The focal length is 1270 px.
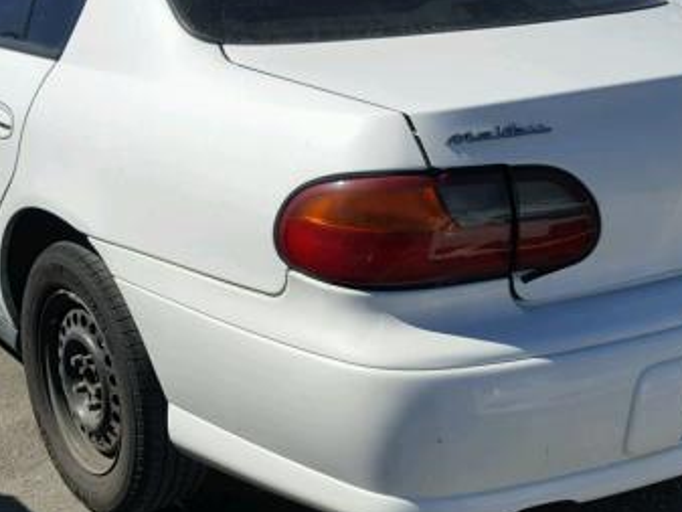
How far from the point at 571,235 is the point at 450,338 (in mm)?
320

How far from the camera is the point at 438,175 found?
7.54 feet

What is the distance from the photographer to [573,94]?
2.42 metres

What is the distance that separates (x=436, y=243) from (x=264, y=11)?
2.78 feet

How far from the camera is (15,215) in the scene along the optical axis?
3.14 m

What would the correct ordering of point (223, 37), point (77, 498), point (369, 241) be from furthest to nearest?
point (77, 498) → point (223, 37) → point (369, 241)

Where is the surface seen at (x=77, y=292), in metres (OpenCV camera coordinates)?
(-0.61, 0.08, 2.94)

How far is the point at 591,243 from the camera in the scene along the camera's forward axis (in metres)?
2.43

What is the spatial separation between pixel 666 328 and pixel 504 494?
1.49 feet

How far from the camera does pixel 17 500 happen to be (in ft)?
10.8

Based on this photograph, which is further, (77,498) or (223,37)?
(77,498)

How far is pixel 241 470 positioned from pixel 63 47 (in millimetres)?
1157

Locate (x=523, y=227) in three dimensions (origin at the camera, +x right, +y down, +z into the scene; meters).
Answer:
(0.34, -0.05, 2.35)

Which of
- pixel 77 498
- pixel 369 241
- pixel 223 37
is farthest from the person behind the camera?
pixel 77 498

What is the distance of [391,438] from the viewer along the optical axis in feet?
7.50

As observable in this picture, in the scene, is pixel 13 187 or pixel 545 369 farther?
pixel 13 187

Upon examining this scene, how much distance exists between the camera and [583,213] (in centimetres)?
241

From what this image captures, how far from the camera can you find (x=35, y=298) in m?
3.14

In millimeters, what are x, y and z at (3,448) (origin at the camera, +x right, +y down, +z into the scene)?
(-954, 542, 3571)

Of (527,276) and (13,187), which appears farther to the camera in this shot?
(13,187)

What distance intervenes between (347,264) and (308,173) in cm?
19

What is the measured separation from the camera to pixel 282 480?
2468 mm

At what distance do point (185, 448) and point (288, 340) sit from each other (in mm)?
465
